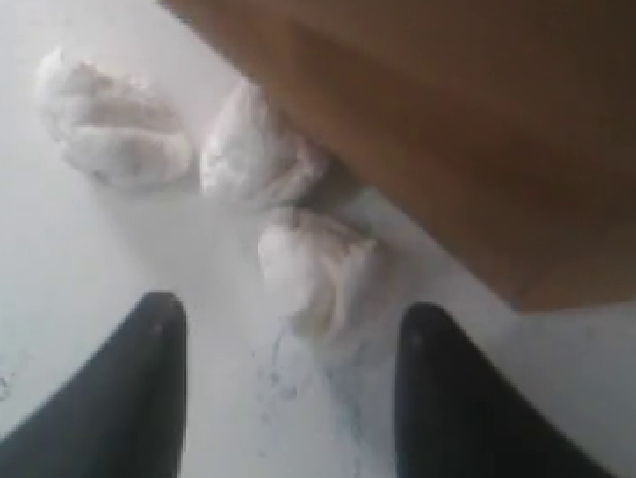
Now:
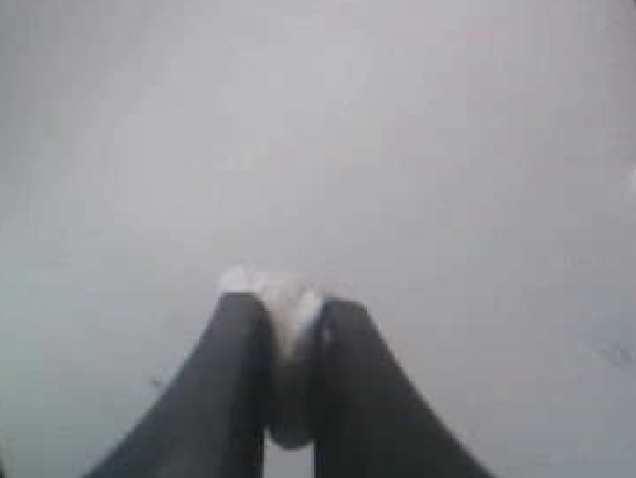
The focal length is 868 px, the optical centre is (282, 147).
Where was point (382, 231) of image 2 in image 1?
out of view
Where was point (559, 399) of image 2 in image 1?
out of view
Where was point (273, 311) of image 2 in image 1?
moved
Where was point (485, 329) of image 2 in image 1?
out of view
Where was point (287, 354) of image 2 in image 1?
moved
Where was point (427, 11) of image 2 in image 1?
out of view
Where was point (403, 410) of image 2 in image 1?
on the gripper
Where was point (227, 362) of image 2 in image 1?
on the gripper
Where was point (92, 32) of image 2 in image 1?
out of view
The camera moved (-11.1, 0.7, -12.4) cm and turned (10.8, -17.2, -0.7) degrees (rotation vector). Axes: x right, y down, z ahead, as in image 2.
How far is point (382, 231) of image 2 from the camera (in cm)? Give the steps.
In image 1: out of view, so can't triangulate
Depth by eye ≈ 31.8 cm
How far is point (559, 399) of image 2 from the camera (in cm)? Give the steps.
In image 1: out of view, so can't triangulate
Depth by eye ≈ 28.3 cm
